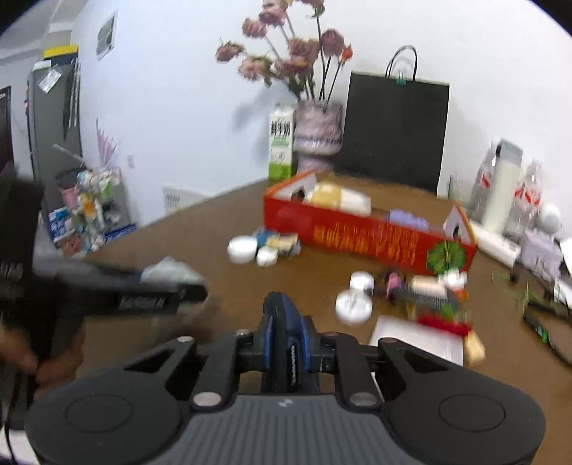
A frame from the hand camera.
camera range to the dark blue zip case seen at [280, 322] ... 11.7 cm
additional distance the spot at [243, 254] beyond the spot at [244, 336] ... 26.7 cm
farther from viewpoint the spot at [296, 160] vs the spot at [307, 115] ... the spot at [296, 160]
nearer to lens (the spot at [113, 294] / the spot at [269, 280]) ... the spot at [113, 294]
